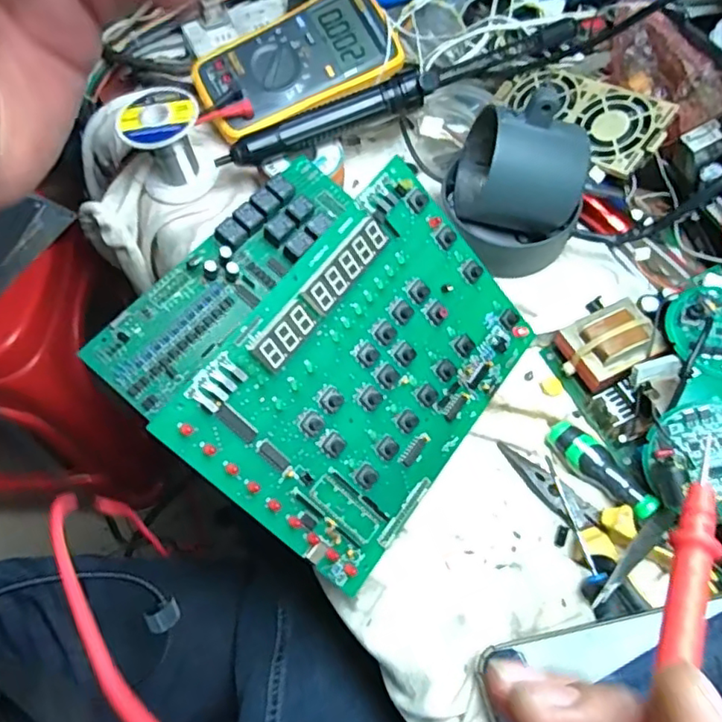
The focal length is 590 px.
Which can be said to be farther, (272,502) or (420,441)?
(420,441)

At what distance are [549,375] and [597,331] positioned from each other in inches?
1.91

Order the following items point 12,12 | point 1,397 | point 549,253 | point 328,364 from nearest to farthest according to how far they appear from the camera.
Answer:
point 12,12 < point 328,364 < point 549,253 < point 1,397

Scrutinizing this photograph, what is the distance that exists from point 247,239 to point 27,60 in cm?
23.8

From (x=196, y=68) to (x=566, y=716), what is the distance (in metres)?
0.55

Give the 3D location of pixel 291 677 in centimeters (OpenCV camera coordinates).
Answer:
(-4.8, 22.1, 40.6)

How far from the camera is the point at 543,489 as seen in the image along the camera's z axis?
0.39 metres

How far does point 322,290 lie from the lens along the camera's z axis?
33.4 centimetres

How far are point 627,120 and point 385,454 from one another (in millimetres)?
332

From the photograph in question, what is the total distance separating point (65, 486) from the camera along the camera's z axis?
0.95 meters

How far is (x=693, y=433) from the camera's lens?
1.197 ft

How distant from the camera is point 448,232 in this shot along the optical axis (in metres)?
0.38

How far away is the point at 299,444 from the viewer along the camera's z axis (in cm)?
33.7

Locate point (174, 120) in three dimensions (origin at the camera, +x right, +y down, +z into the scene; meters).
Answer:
(-0.145, -0.187, 0.463)

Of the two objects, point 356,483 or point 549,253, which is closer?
point 356,483

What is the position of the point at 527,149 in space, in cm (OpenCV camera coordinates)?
(11.3, -14.4, 41.2)

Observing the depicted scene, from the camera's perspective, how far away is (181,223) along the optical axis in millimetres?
502

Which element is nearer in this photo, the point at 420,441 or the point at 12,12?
the point at 12,12

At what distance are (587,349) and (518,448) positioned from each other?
82mm

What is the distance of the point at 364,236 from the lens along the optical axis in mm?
347

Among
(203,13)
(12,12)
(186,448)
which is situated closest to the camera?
(12,12)

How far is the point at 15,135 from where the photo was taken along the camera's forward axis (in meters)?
0.20

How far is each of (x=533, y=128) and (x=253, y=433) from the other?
0.917 feet
